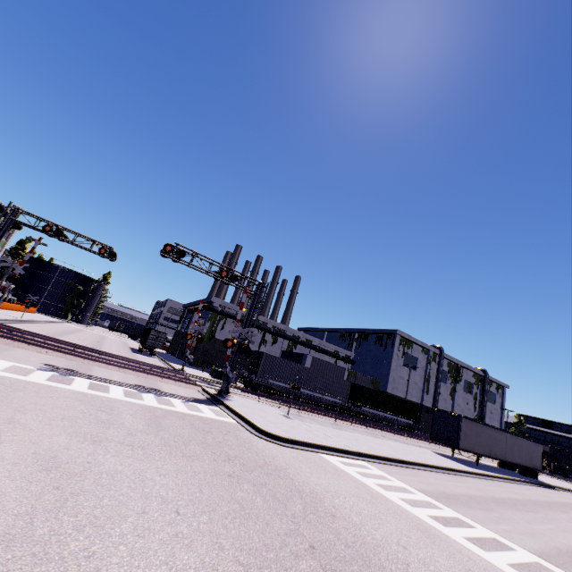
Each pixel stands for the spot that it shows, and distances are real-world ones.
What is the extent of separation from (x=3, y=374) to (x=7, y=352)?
5.22m

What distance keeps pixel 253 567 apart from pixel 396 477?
1078cm

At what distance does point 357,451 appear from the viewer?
14.3 metres

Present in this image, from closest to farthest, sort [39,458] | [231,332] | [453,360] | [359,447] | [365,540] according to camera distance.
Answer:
[39,458] → [365,540] → [359,447] → [231,332] → [453,360]

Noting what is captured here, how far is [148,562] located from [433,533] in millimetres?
7498

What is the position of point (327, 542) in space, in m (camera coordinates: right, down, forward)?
(0.79, 4.90, 5.45)

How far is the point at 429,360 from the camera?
179 feet

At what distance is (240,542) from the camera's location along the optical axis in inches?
183

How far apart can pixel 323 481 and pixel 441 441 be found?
73.3ft

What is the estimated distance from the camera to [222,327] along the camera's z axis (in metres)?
45.3

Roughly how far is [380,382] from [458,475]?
107ft

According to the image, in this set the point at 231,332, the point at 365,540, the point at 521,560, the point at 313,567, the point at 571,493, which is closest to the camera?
the point at 313,567

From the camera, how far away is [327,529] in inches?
235

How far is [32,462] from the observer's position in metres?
5.10

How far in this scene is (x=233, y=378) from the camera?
19438 mm

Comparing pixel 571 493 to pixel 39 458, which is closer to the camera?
pixel 39 458

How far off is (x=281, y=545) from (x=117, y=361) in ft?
64.9

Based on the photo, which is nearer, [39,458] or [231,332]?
[39,458]

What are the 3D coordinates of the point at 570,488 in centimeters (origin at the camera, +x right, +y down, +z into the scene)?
(3129, 2225, 3144)

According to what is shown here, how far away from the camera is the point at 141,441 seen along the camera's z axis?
7.63 meters

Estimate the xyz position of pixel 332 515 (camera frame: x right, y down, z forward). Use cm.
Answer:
(108, 540, 673)

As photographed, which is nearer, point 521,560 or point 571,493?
point 521,560

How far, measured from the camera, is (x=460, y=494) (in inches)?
514
